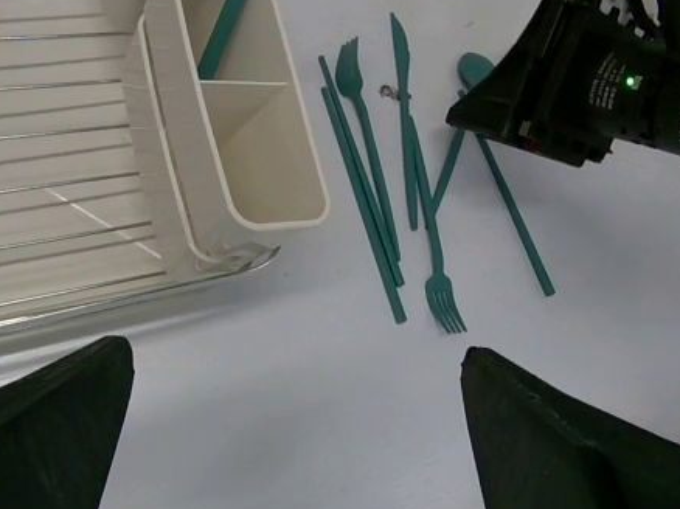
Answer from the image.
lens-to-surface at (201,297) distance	15.6 inches.
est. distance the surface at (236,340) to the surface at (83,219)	4.8 inches.
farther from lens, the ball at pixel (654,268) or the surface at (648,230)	No ball visible.
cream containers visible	True.
